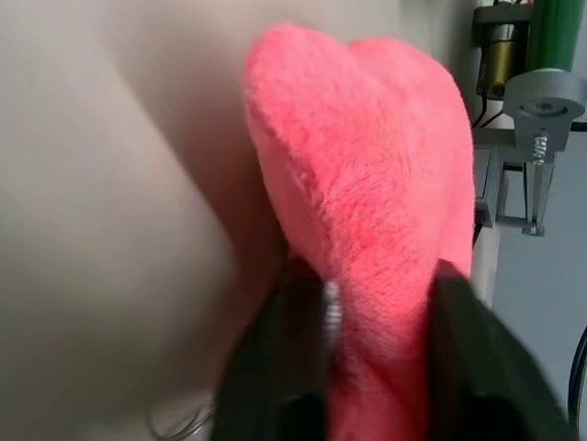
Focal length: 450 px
Find out if the point at (378,319) is farther than 3.3 centimetres from the camera
Yes or no?
Yes.
I need to know: is the point at (534,25) nearer the camera than the point at (459,190) is? Yes or no?
No.
Need depth of the point at (275,147) from the camera.
7 centimetres.
Can you tell if the point at (302,77) is more than 10 centimetres away from the camera? Yes or no?
No.
Let me know the depth of the point at (420,103).
8 centimetres.
Could you tell me how far apart the point at (378,319) and the point at (534,25) really are?
22 centimetres.
Please report the distance between the lens and the point at (31,348).
6 centimetres.
